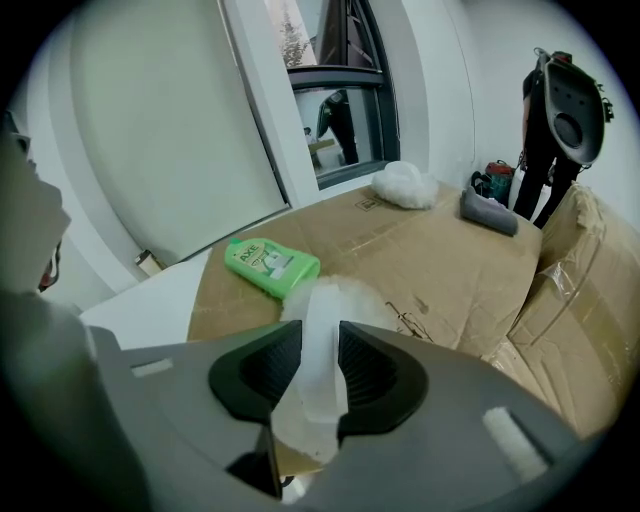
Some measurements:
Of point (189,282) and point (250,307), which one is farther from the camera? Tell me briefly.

Point (189,282) is the more distant one.

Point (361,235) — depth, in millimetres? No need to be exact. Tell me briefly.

The camera is 288 mm from point (361,235).

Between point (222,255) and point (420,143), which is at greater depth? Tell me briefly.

Point (420,143) is more distant.

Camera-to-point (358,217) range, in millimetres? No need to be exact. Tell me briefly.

Estimated at 336 mm.

